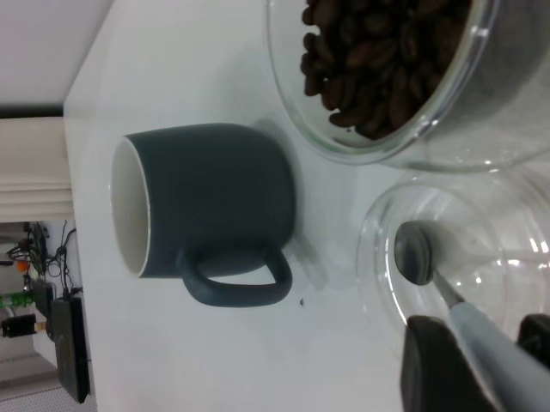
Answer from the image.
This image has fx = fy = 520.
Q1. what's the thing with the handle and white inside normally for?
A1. holding hot drinks

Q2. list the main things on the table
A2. dark mug, coffee beans, glass bowls, spoon

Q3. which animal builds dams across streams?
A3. Beavers build dams out of branches and mud.

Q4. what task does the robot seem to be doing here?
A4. It seems to be using a spoon to scoop or transfer coffee beans.

Q5. Let me know the depth of the grey cup at column 216, row 206. [cm]
A5. 26.9 cm from the camera.

